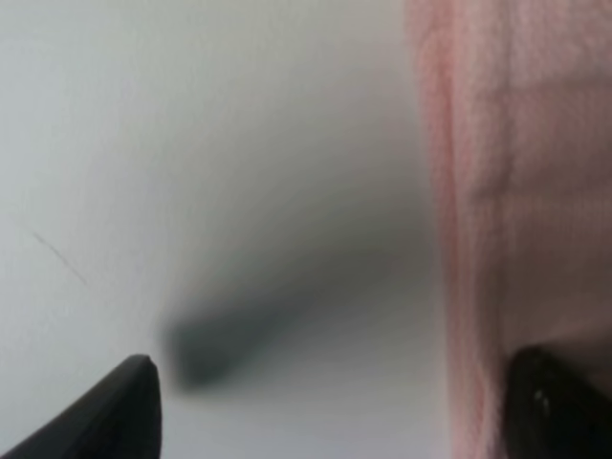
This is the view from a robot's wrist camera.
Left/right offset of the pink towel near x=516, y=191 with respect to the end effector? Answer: right: 0.032 m
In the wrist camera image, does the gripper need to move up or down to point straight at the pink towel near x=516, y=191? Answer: up
